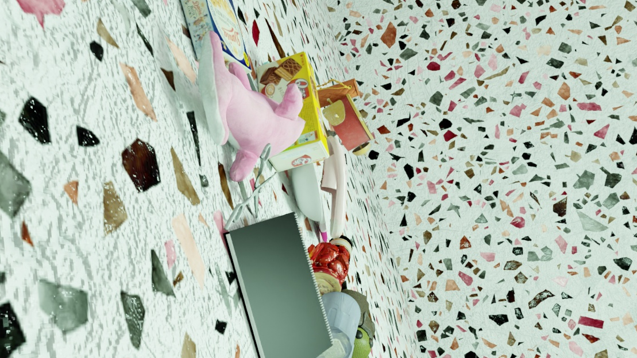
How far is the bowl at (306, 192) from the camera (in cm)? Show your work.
Opposite edges: (305, 165), (316, 222)
True size ≈ 11.8 cm
Size in the image = √((316 - 305)² + (222 - 165)²) = 58 px
Focal length ≈ 530 px
Distance = focal length × true size / size in the image = 530 × 11.8 / 58 = 107.8 cm
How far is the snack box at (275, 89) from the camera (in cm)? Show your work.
Opposite edges: (279, 60), (301, 165)
True size ≈ 21.4 cm
Size in the image = √((301 - 279)² + (165 - 60)²) = 107 px
Distance = focal length × true size / size in the image = 530 × 21.4 / 107 = 106.0 cm
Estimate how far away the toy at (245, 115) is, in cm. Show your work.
Opposite edges: (211, 31), (240, 181)
True size ≈ 21.8 cm
Size in the image = √((240 - 211)² + (181 - 31)²) = 153 px
Distance = focal length × true size / size in the image = 530 × 21.8 / 153 = 75.5 cm
